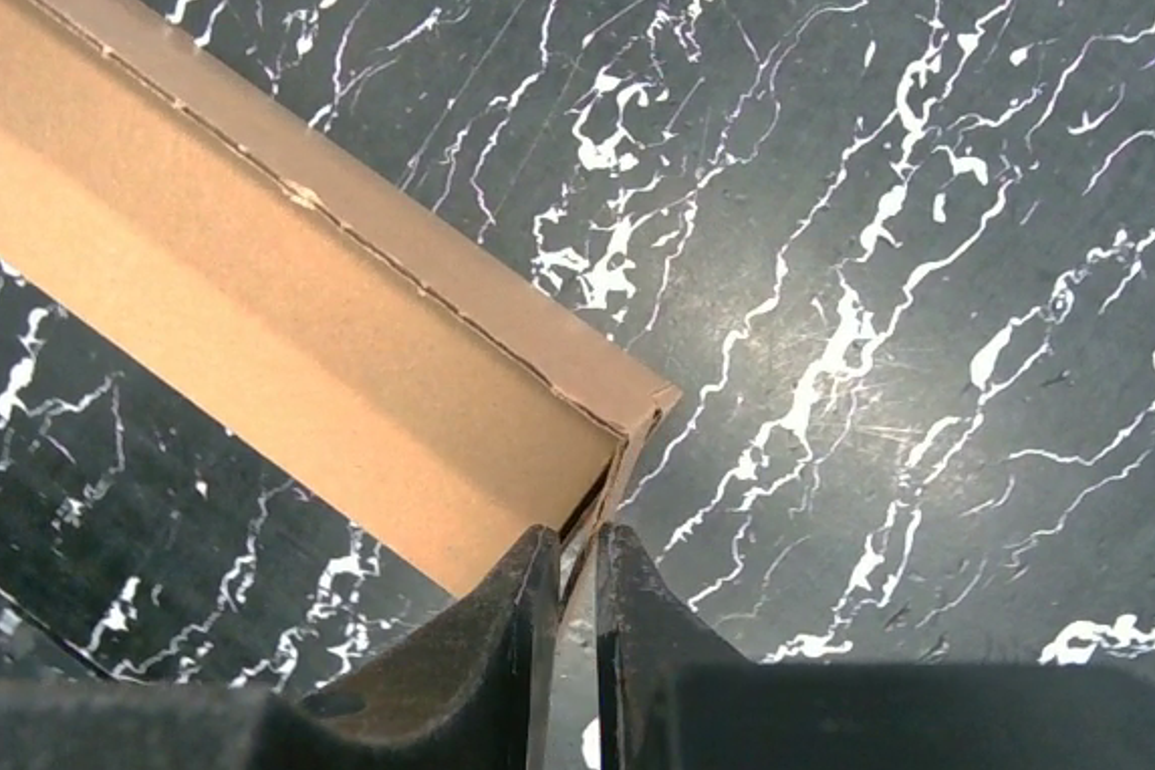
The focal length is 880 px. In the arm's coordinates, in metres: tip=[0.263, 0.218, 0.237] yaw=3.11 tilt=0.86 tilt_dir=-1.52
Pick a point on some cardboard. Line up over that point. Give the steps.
Cardboard: at (406, 375)
Going straight down, the gripper lands at: (644, 475)
Gap right in the picture ~ -0.042 m
Gap up in the picture ~ 0.031 m
Picture right, in the arm's axes = (cos(yaw), sin(yaw)) = (cos(3.11), sin(3.11)) = (-1.000, 0.032)
Picture up, in the arm's axes = (-sin(yaw), cos(yaw)) = (-0.032, -1.000)
Move = gap right * picture right + gap up * picture up = -0.042 * (-1.000, 0.032) + 0.031 * (-0.032, -1.000) = (0.041, -0.032) m
New position = tip + move = (0.263, 0.218) + (0.041, -0.032) = (0.304, 0.186) m
Length of the move = sqrt(0.041**2 + (-0.032)**2) = 0.052 m
Lined up before the move (within 0.02 m)? 0.052 >= 0.02, so no
